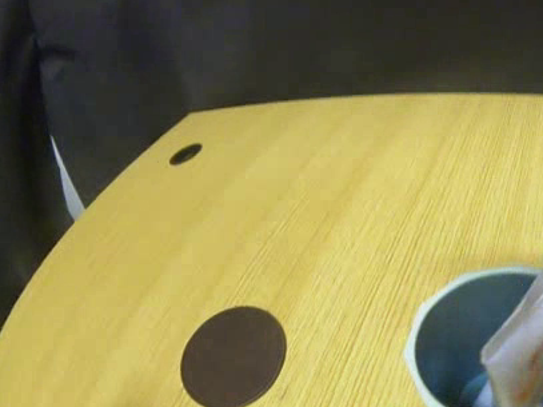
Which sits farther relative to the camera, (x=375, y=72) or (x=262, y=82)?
(x=262, y=82)

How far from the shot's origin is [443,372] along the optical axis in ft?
0.503

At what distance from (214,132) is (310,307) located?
1.307 ft

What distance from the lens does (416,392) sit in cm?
20.1

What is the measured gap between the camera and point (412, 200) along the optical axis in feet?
1.064

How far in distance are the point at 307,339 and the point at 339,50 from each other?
38.4cm

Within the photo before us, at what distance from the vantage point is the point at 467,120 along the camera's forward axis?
0.392 metres

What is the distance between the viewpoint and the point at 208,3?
539 millimetres

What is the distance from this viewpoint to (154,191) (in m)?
0.544

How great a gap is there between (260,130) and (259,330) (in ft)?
1.084

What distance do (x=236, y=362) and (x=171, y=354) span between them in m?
0.067

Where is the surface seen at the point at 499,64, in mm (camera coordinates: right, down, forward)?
(224, -176, 389)

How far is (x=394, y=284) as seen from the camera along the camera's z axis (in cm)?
26.7

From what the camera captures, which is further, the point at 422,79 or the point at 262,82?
the point at 262,82

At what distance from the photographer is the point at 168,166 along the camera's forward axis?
0.586 meters

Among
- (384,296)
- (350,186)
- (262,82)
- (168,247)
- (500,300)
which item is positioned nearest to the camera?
(500,300)

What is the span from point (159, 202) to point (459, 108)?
1.200 feet

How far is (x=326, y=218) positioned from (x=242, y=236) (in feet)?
0.264

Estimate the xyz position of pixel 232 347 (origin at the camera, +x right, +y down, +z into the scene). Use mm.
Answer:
(-35, 108, 287)

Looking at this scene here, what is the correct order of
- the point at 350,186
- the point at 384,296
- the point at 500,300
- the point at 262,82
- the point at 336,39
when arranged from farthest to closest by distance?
the point at 262,82, the point at 336,39, the point at 350,186, the point at 384,296, the point at 500,300

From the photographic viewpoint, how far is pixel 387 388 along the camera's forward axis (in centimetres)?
21.1

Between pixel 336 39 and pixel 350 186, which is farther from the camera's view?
pixel 336 39

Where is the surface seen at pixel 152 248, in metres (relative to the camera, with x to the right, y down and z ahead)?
(-0.130, 0.046, 0.436)
